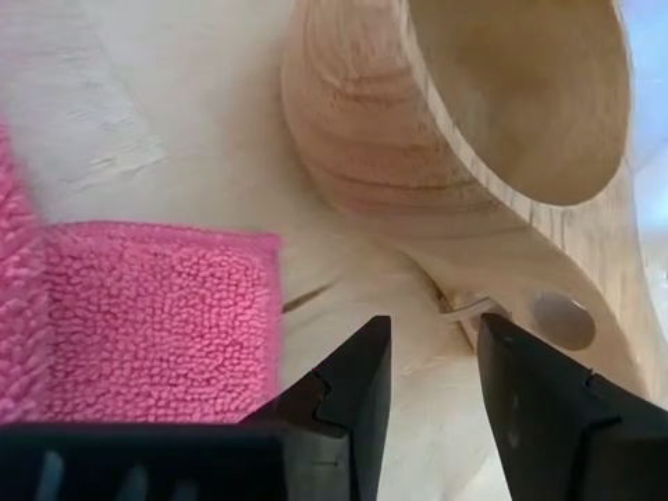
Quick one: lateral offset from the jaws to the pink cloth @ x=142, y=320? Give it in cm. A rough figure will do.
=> left by 7
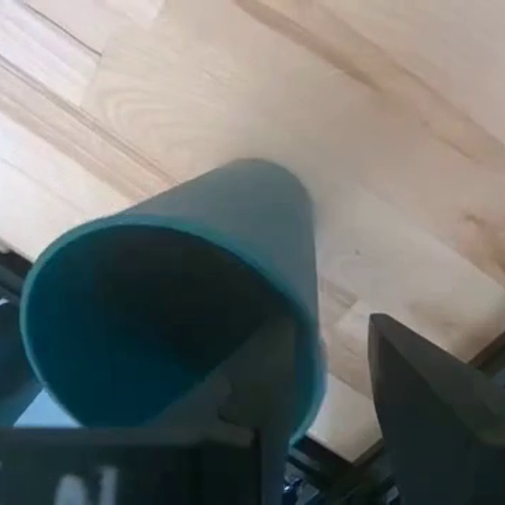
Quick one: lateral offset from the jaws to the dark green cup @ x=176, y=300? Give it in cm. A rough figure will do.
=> left by 5
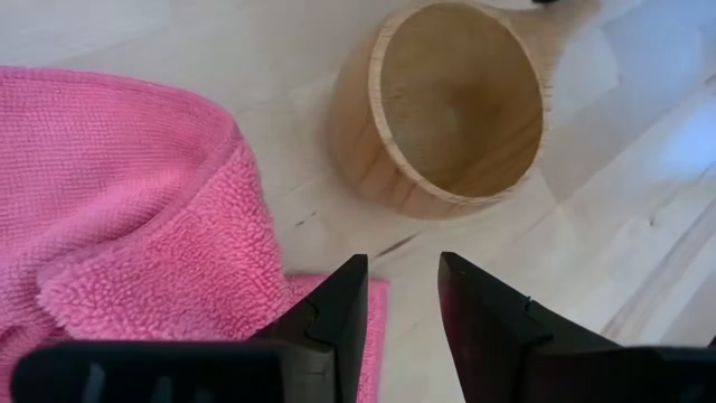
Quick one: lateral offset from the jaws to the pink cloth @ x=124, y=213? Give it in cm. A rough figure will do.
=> left by 10
